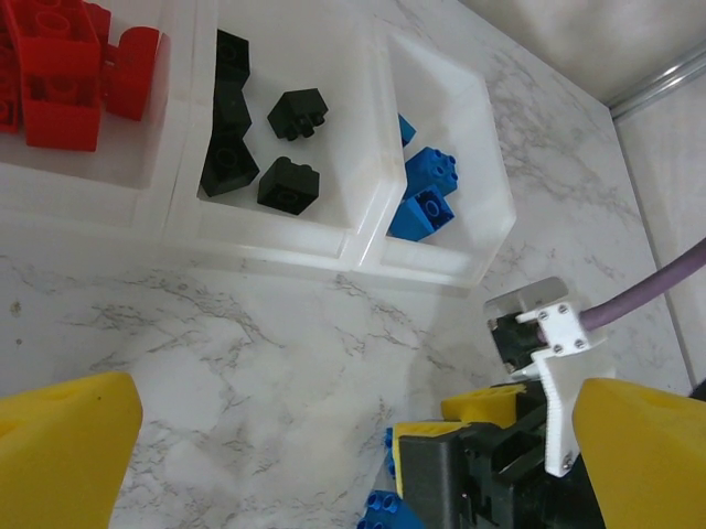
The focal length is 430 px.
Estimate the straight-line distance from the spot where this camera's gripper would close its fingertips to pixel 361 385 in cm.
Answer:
21.0

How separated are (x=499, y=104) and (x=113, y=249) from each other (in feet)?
1.580

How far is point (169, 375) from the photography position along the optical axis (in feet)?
0.767

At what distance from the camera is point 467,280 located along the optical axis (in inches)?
13.41

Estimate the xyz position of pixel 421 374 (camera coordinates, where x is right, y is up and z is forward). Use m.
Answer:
(0.054, -0.085, 0.330)

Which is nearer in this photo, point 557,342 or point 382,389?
point 557,342

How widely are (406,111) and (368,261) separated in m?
0.174

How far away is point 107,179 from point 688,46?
0.836 meters

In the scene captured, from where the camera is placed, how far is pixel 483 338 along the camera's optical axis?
1.252ft

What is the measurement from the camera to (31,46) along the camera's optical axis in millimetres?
188

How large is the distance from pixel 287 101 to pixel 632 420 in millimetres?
284

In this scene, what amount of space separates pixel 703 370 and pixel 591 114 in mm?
424

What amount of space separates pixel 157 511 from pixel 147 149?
19.4 cm

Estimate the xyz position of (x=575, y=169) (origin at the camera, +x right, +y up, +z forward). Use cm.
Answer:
(31.5, 13.2, 60.3)

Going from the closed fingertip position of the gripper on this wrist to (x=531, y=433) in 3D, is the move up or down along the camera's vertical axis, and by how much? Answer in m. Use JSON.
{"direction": "down", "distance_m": 0.049}

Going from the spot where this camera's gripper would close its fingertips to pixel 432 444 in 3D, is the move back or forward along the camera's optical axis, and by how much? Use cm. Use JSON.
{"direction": "forward", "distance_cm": 10.9}

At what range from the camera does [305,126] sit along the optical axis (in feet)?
1.014

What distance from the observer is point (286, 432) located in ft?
0.847

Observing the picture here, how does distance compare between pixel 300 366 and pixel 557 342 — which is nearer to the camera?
pixel 557 342

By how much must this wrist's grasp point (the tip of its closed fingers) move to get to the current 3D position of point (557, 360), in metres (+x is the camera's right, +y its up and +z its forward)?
(0.085, -0.011, 0.083)

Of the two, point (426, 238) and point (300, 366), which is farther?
point (426, 238)

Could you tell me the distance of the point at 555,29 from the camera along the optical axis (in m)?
0.640

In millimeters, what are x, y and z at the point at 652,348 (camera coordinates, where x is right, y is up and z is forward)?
(388, -111, 550)

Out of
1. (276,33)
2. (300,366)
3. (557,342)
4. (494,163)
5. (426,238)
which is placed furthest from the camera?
(426,238)

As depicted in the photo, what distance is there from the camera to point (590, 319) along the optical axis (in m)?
0.183

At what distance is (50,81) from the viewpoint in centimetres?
20.4

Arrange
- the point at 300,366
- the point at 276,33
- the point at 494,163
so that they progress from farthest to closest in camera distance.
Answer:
the point at 494,163 > the point at 276,33 > the point at 300,366
